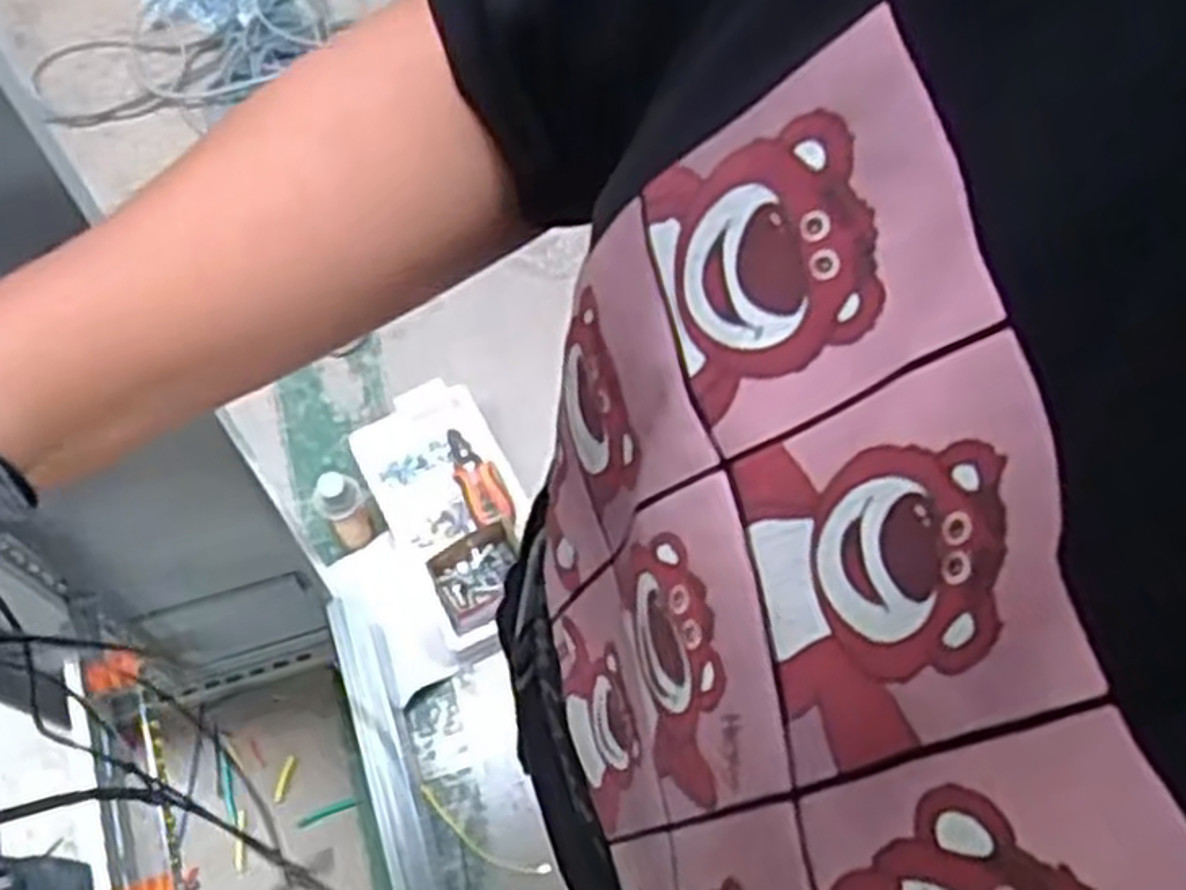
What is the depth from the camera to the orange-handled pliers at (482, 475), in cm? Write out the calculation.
Opposite edges: (457, 430), (504, 528)
Physical span across the line of sight ≈ 14.7 cm
Span in pixels = √((504 − 457)² + (528 − 430)²) = 109 px
Focal length ≈ 1120 px
Depth = focal length × physical span / span in pixels = 1120 × 14.7 / 109 = 151.0 cm
